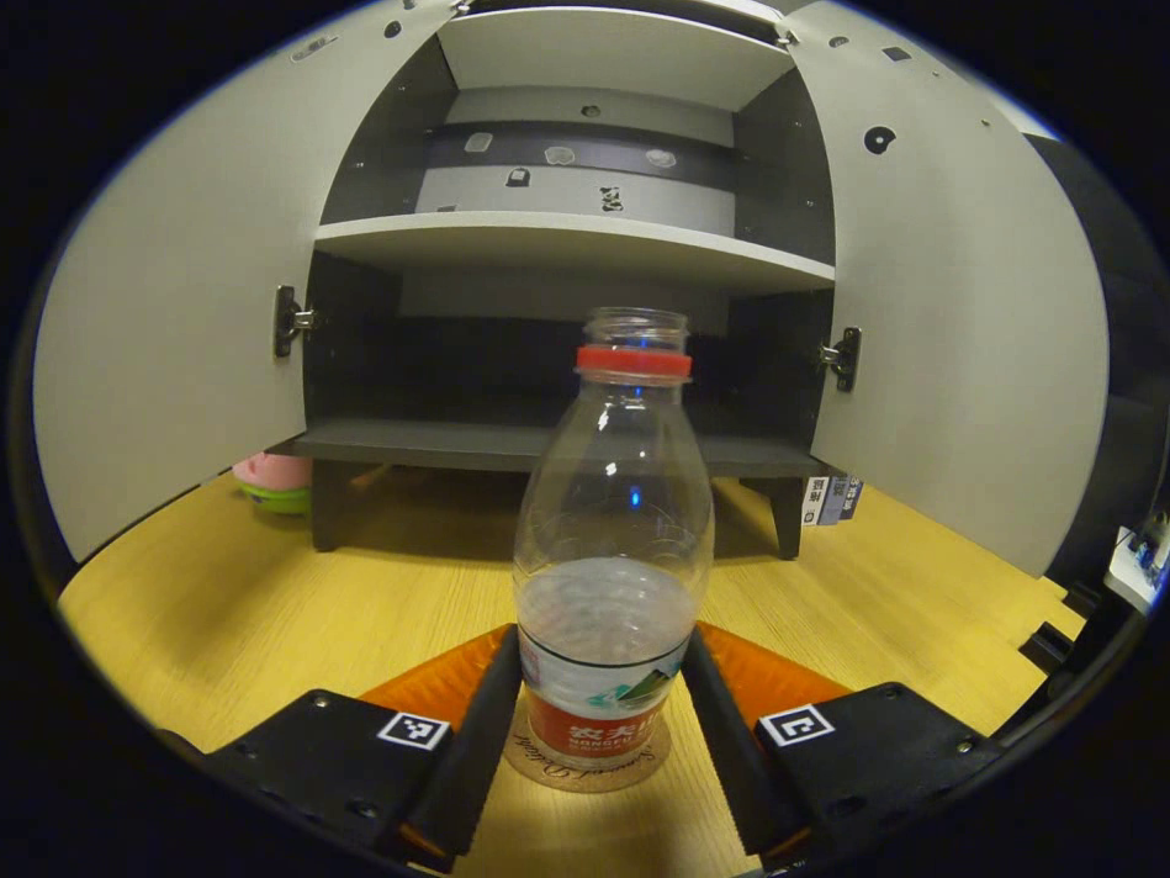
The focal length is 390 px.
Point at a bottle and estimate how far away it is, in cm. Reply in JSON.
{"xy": [614, 546], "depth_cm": 9.6}
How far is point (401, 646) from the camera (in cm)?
22.1
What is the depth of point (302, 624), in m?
0.209
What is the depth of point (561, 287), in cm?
50.5
